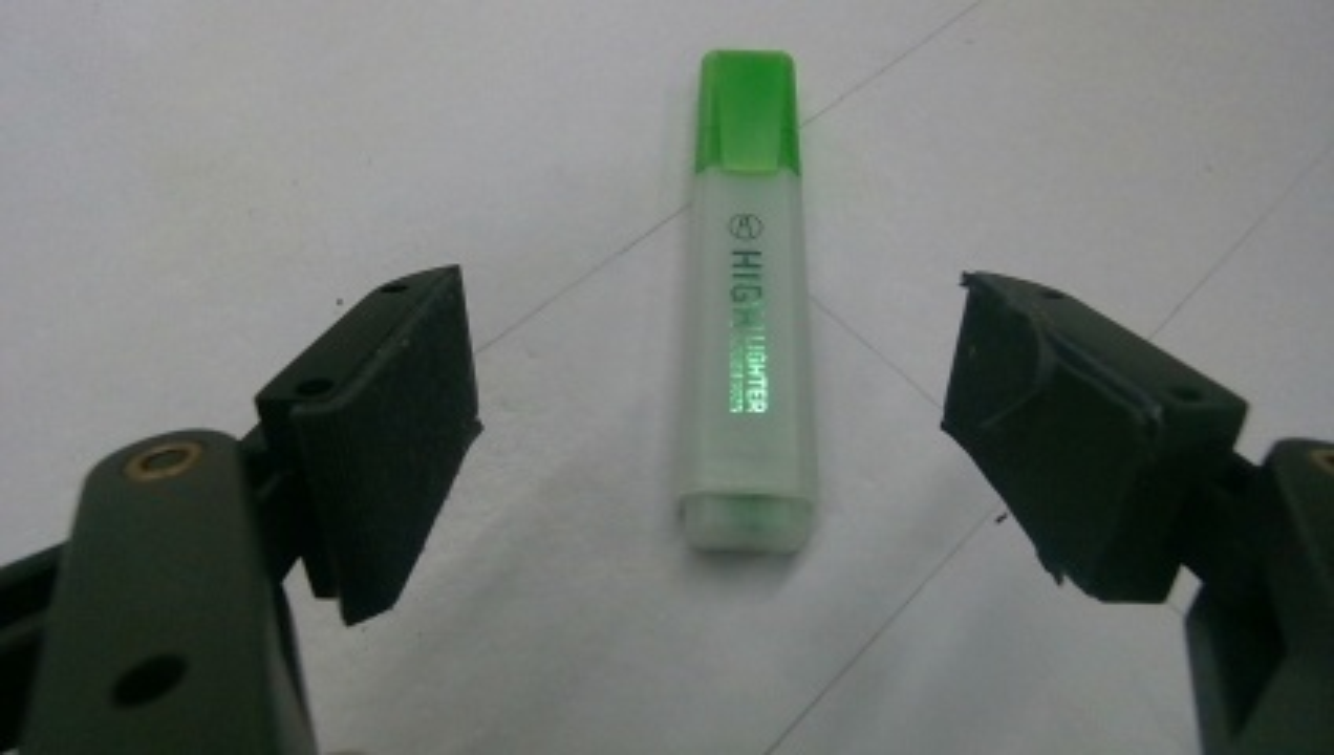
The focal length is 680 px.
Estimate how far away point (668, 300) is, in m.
0.151
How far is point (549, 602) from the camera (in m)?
0.122
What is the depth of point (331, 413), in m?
0.070
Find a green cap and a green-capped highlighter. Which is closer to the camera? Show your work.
Green cap: pixel (747, 80), depth ≈ 16.3 cm
Green-capped highlighter: pixel (747, 416), depth ≈ 12.3 cm
Depths: 12.3 < 16.3
Closer: green-capped highlighter
